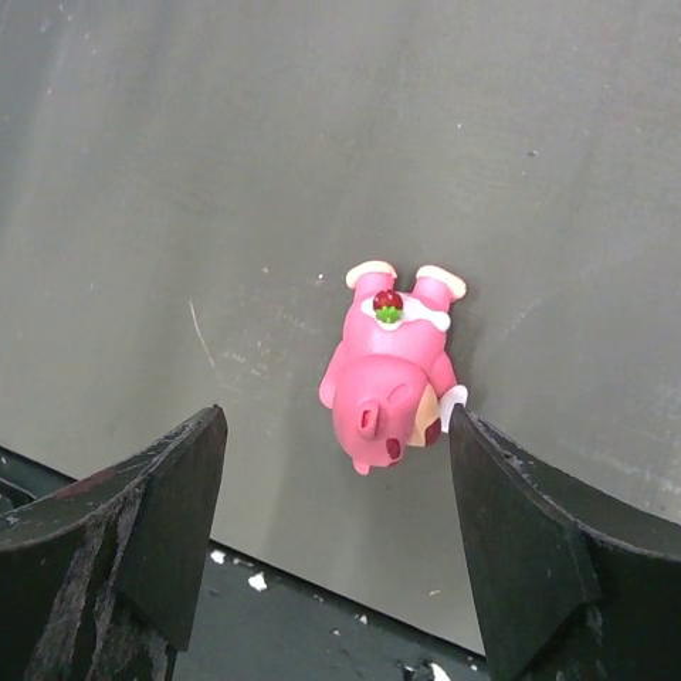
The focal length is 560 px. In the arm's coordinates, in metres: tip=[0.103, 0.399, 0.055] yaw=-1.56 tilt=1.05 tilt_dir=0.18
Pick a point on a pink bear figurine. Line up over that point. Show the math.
Pink bear figurine: at (390, 368)
Going straight down, the gripper lands at: (345, 421)
Offset right in the picture ~ 0.012 m
Offset up in the picture ~ 0.015 m
Picture right, in the arm's axes = (cos(yaw), sin(yaw)) = (cos(-1.56), sin(-1.56)) = (0.011, -1.000)
Picture up, in the arm's axes = (-sin(yaw), cos(yaw)) = (1.000, 0.011)
Move = offset right * picture right + offset up * picture up = 0.012 * (0.011, -1.000) + 0.015 * (1.000, 0.011) = (0.015, -0.012) m
New position = tip + move = (0.103, 0.399) + (0.015, -0.012) = (0.118, 0.387) m
Length of the move = sqrt(0.015**2 + (-0.012)**2) = 0.019 m
Lined up already (within 0.02 m)? 0.019 < 0.02, so yes
